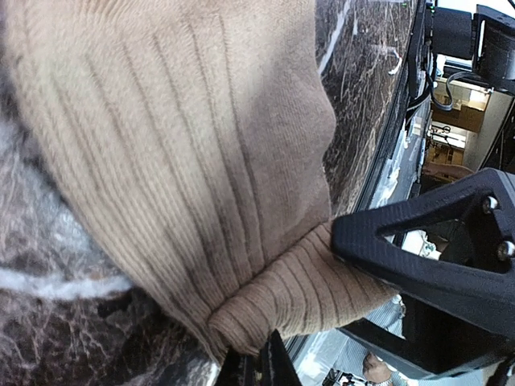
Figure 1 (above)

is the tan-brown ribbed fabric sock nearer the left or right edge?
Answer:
left
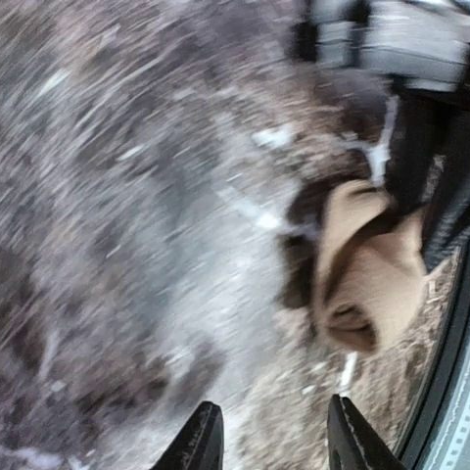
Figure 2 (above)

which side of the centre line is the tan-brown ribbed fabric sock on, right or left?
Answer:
right
